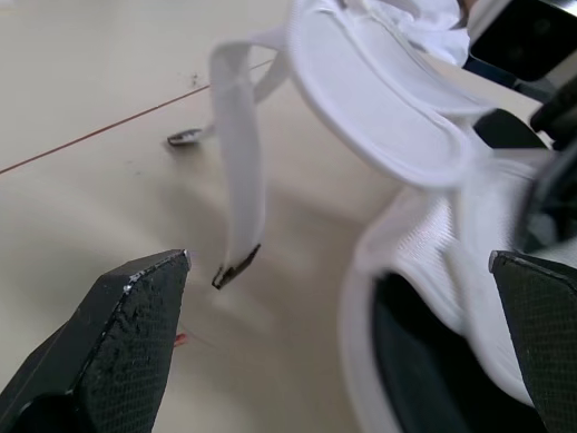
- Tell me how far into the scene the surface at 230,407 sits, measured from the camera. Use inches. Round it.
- Approximately 6 in
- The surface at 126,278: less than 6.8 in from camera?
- Yes
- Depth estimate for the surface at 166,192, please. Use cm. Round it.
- Approximately 25 cm
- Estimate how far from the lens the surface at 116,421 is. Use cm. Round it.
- Approximately 6 cm
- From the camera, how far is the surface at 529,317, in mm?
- Approximately 83 mm
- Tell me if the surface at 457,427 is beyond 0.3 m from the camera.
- No
